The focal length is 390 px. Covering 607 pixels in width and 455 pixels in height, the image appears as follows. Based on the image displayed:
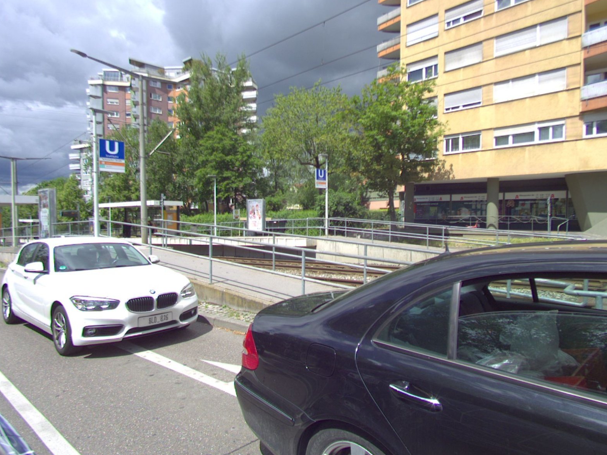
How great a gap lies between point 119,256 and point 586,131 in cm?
2430

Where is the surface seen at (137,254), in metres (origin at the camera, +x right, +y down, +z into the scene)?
(-2.77, 0.45, 6.43)

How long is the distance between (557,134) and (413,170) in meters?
9.00

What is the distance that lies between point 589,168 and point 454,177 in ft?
24.1

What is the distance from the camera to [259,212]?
74.4ft

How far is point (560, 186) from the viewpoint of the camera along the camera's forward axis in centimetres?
2531

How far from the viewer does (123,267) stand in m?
5.68

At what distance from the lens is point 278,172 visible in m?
64.6

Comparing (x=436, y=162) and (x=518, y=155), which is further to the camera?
(x=436, y=162)

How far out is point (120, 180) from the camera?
55.3 m

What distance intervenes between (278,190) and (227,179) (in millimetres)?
13722

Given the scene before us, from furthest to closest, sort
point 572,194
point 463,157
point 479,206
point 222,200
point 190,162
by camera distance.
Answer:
point 190,162, point 222,200, point 479,206, point 463,157, point 572,194

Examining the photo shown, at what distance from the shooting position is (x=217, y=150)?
2004 inches

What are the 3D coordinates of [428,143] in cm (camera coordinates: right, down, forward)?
(760, -499, 2351)

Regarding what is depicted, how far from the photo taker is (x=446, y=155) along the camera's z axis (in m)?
26.5

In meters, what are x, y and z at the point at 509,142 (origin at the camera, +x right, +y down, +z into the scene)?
(12.64, -5.06, 23.83)

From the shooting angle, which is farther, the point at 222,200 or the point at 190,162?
the point at 190,162

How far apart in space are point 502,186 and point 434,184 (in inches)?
182

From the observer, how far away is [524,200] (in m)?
27.1

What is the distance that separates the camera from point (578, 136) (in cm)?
2131

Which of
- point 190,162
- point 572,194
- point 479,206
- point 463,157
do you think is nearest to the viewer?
point 572,194

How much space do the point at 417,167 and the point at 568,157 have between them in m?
8.19

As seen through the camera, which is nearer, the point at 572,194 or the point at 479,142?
the point at 572,194
